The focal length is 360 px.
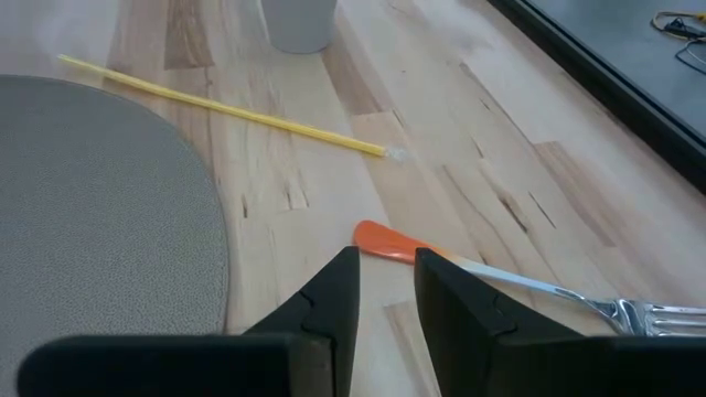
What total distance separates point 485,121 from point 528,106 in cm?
4.9

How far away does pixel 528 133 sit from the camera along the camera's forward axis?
0.900 feet

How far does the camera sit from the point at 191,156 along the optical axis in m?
0.231

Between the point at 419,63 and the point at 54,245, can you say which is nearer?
the point at 54,245

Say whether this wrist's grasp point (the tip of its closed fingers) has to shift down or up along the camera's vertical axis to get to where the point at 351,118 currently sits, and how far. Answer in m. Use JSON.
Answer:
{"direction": "up", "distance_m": 0.079}

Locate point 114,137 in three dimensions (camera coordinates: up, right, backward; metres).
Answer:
(0.041, -0.158, -0.234)

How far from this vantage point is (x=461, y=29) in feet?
1.219

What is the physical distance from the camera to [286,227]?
20.4cm

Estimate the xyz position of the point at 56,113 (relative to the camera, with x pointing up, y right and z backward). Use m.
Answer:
(0.060, -0.205, -0.244)

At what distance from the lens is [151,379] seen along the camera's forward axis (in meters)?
0.037

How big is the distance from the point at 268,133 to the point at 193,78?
0.090m

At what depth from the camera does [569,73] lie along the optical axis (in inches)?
13.09

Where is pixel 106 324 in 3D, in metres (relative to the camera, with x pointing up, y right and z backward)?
(-0.057, -0.113, -0.162)

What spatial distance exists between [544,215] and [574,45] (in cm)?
20.9

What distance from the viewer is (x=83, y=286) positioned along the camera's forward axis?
0.171 metres

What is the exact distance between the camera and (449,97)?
295 mm

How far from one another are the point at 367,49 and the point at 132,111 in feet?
0.665

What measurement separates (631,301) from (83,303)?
10.80 inches

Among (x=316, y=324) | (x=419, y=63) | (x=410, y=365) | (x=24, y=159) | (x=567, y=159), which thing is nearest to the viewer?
(x=316, y=324)

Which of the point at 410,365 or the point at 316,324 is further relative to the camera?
the point at 410,365

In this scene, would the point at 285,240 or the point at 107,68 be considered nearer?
the point at 285,240

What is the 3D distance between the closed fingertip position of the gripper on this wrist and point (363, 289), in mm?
81

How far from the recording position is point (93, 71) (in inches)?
11.00

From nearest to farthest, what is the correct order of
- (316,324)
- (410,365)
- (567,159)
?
(316,324) → (410,365) → (567,159)

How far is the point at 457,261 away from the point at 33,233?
0.741 feet

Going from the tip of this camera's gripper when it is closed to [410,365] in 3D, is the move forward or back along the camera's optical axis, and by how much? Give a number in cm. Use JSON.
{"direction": "forward", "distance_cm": 5.4}

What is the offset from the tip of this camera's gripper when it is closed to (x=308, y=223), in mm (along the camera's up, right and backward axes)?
(5, -37, -98)
